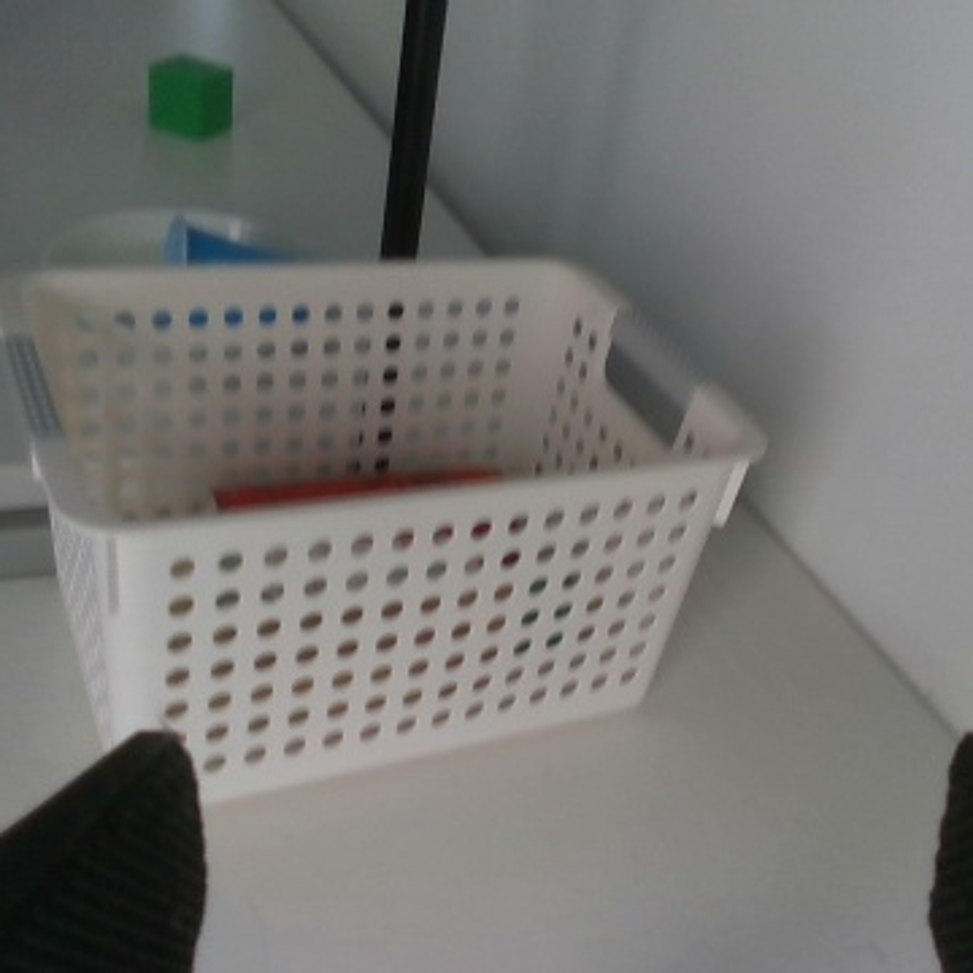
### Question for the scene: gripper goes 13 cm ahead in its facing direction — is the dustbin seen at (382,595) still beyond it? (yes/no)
Yes.

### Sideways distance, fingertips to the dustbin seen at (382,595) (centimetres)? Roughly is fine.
6 cm left.

